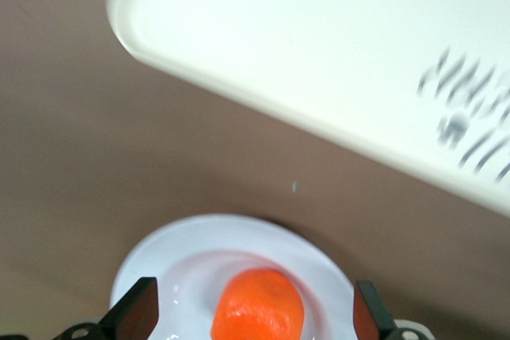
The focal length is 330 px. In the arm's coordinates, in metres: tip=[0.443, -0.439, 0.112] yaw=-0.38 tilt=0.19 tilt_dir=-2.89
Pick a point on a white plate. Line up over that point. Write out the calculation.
White plate: at (172, 256)
Where the gripper would land: (282, 230)
Error right in the image ≈ -0.094 m
Error up in the image ≈ -0.028 m
Image right, in the arm's axes = (cos(yaw), sin(yaw)) = (cos(-0.38), sin(-0.38)) = (0.929, -0.371)
Image up, in the arm's axes = (-sin(yaw), cos(yaw)) = (0.371, 0.929)
Move = error right × image right + error up × image up = -0.094 × (0.929, -0.371) + (-0.028) × (0.371, 0.929) = (-0.098, 0.009) m
Target = tip + move = (0.443, -0.439) + (-0.098, 0.009) = (0.345, -0.430) m
Distance to move = √((-0.098)² + 0.009²) = 0.098 m
Lined up before moving (within 0.02 m)? 0.098 ≥ 0.02, so no
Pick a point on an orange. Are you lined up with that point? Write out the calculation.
Orange: at (258, 318)
Where the gripper would land: (282, 230)
Error right in the image ≈ -0.017 m
Error up in the image ≈ -0.061 m
Image right, in the arm's axes = (cos(yaw), sin(yaw)) = (cos(-0.38), sin(-0.38)) = (0.929, -0.371)
Image up, in the arm's axes = (-sin(yaw), cos(yaw)) = (0.371, 0.929)
Move = error right × image right + error up × image up = -0.017 × (0.929, -0.371) + (-0.061) × (0.371, 0.929) = (-0.038, -0.050) m
Target = tip + move = (0.443, -0.439) + (-0.038, -0.050) = (0.405, -0.489) m
Distance to move = √((-0.038)² + (-0.050)²) = 0.063 m
Lined up (within 0.02 m)? 0.063 ≥ 0.02, so no
